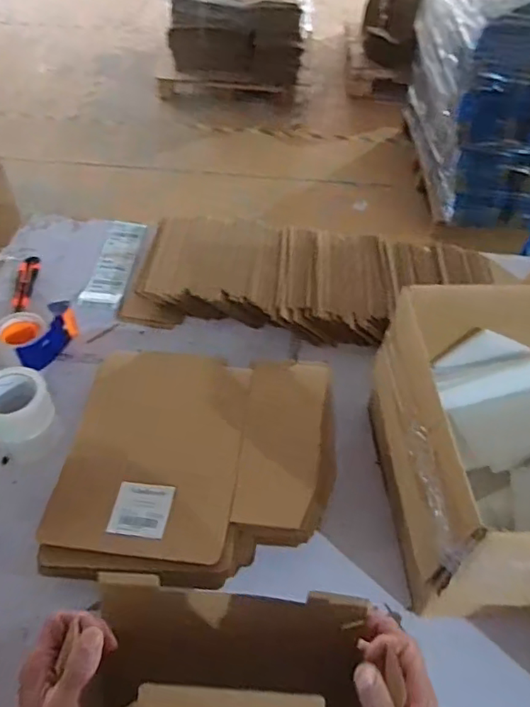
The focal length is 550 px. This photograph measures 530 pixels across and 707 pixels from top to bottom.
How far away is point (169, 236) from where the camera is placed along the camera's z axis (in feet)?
4.16

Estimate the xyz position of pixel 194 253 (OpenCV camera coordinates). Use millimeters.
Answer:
(-158, -220, 1237)

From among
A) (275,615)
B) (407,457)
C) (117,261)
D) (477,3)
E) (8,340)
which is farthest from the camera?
(477,3)

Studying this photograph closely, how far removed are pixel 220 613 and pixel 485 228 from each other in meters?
2.60

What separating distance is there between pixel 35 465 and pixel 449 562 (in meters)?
0.68

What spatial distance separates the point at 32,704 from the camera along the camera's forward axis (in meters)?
0.41

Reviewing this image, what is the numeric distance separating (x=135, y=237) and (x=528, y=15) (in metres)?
1.73

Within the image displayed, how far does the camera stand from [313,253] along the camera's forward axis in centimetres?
119.0

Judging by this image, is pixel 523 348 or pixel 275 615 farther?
pixel 523 348

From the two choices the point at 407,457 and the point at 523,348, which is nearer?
the point at 407,457

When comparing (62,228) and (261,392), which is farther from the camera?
(62,228)

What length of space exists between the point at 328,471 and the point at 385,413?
0.452 ft

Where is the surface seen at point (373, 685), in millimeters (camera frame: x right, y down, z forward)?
(86, 266, 432)

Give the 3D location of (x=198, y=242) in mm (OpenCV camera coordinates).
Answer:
(-153, -249, 1259)

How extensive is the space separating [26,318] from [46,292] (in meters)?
0.17

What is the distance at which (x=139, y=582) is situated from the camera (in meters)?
0.53

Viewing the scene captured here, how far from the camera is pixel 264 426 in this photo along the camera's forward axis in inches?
33.96

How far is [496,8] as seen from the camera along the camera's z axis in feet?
7.00

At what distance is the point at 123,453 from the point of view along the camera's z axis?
81.9 centimetres

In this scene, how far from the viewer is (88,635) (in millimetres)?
428

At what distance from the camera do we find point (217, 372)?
93.7 cm

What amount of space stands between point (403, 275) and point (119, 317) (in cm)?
60.6

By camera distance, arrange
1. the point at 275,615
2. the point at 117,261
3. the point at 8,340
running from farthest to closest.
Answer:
the point at 117,261 > the point at 8,340 > the point at 275,615
